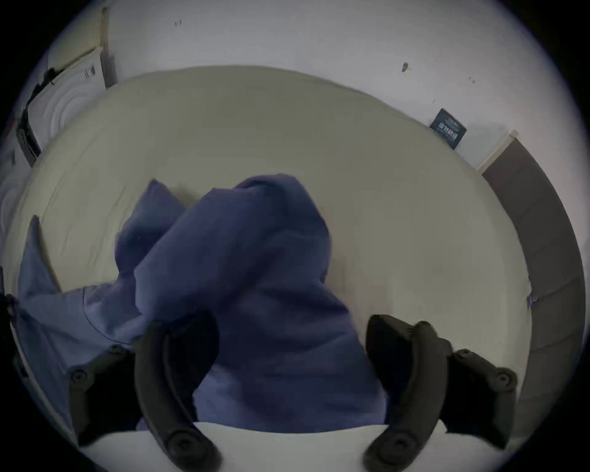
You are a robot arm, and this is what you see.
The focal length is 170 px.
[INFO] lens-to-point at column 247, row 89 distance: 22.4 cm.
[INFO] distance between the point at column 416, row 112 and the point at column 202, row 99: 76.4 cm.
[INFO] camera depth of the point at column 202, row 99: 19.4 cm.
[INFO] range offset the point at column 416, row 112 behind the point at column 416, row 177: 26.7 cm.
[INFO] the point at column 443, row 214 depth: 19.6 cm.
